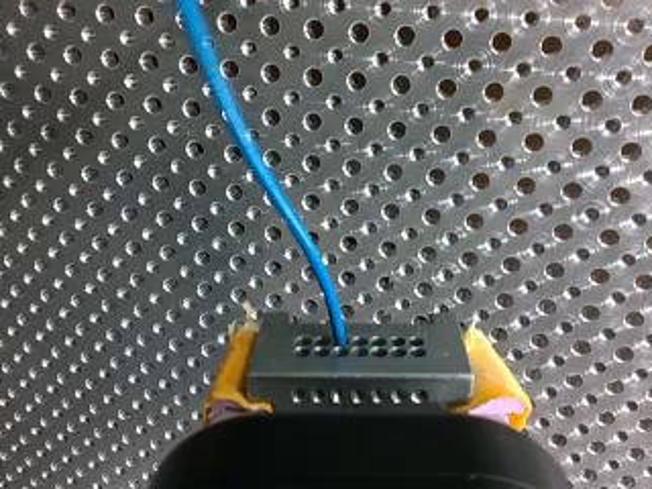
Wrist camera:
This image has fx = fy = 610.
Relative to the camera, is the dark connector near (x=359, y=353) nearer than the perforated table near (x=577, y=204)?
Yes.
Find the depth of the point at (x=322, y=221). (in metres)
0.308 metres.
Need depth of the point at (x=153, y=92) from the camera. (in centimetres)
30.3 centimetres.
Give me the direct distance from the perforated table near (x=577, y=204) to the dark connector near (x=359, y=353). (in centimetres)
19.3 centimetres.
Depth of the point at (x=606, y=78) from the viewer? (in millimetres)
250 millimetres.
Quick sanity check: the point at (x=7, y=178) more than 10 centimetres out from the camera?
Yes.
